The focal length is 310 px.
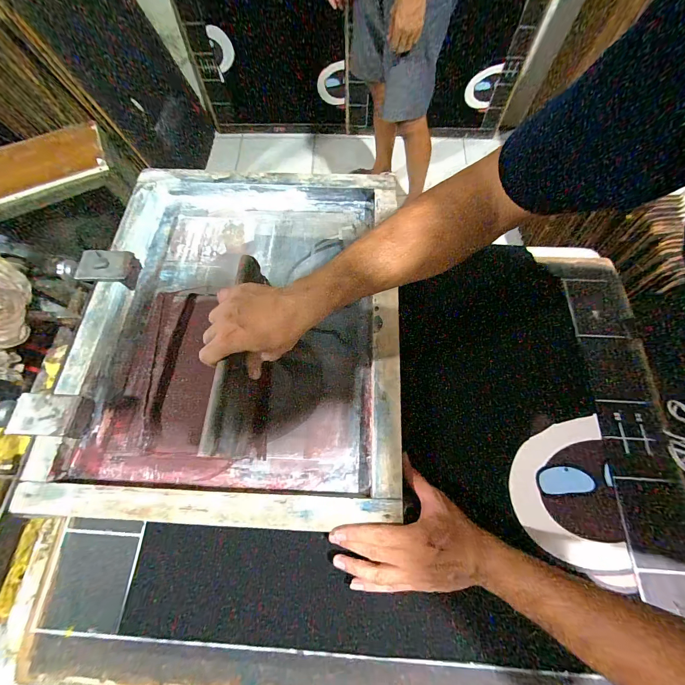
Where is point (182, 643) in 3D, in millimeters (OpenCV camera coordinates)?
(-181, 340, 352)

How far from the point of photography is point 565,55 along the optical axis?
3.530 feet

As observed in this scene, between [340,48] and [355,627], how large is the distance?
1.929m

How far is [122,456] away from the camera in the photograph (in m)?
0.424

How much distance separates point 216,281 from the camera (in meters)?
0.526

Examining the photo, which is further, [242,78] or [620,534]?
[242,78]

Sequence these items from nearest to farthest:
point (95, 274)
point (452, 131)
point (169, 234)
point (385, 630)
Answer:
point (385, 630), point (95, 274), point (169, 234), point (452, 131)

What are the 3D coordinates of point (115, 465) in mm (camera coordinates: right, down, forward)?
(-306, 166, 420)

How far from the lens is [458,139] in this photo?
1694 mm

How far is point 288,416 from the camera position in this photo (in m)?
0.436

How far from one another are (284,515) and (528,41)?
207.6 centimetres

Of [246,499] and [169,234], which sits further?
[169,234]

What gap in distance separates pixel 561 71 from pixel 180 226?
1.417 m

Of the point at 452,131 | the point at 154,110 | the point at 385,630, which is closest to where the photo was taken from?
the point at 385,630

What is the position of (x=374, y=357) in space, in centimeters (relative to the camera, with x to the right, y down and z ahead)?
(4.5, 2.1, 43.8)

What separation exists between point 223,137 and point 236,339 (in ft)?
6.079

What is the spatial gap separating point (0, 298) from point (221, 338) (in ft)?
1.211

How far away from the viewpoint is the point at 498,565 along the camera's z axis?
1.038 ft

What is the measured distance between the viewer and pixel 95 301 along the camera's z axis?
47.7 cm

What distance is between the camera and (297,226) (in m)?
0.570

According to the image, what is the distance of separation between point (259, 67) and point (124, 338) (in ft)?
5.770

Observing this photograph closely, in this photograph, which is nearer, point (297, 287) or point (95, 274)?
point (297, 287)

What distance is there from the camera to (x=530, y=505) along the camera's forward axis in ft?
1.300
